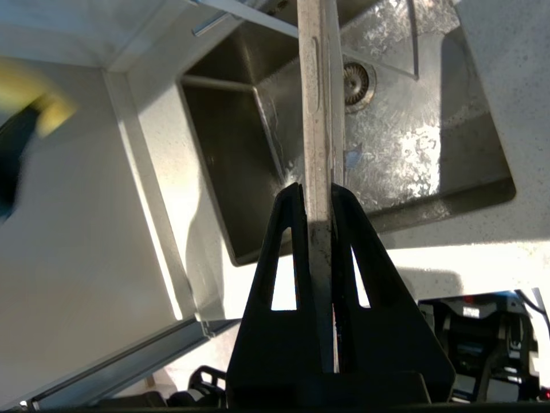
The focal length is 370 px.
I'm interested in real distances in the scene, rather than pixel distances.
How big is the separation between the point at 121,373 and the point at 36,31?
657mm

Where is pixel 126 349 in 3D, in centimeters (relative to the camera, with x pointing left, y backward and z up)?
(30.2, -74.3, -28.9)

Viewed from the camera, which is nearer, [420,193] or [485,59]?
[485,59]

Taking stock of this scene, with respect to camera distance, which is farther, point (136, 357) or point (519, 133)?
point (136, 357)

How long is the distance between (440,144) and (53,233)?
0.734 meters

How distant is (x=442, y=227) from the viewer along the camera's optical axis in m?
0.456

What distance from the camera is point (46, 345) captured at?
0.645 meters

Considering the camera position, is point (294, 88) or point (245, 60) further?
point (294, 88)

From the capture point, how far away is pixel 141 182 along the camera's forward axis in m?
0.835

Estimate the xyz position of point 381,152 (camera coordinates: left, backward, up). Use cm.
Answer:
(-21.3, -73.6, 10.9)

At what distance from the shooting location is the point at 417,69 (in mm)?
666

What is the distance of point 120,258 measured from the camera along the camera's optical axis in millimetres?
765

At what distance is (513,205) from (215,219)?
526 mm

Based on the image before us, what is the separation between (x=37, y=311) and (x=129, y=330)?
17.1 centimetres

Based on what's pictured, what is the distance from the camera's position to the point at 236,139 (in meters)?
0.821

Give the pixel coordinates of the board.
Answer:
(318, 86)

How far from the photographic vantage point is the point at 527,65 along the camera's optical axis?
1.229 ft

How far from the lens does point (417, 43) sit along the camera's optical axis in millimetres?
660
